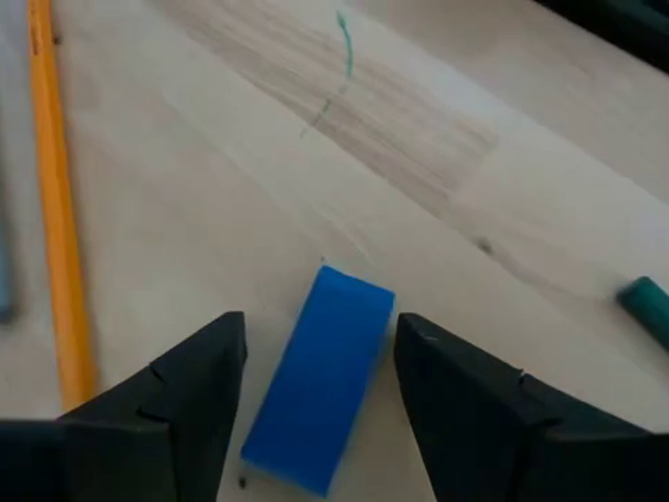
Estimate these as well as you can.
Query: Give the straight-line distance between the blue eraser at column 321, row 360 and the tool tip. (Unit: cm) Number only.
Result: 1.4
